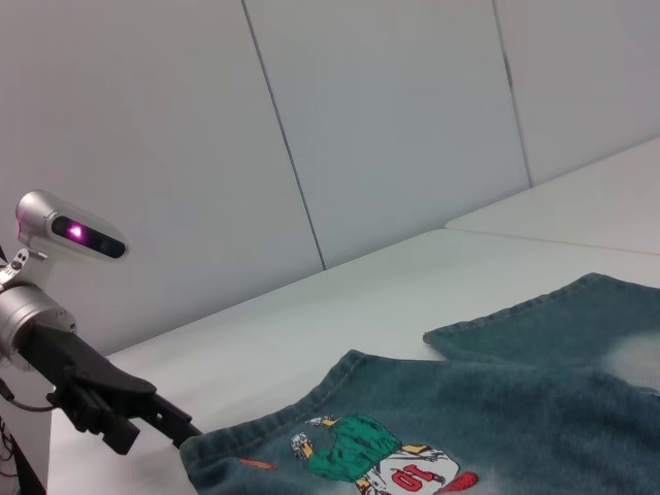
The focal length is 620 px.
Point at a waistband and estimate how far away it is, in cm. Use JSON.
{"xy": [223, 442], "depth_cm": 47.9}
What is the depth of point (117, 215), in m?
0.84
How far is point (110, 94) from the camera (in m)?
0.82
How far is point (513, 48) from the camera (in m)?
1.01
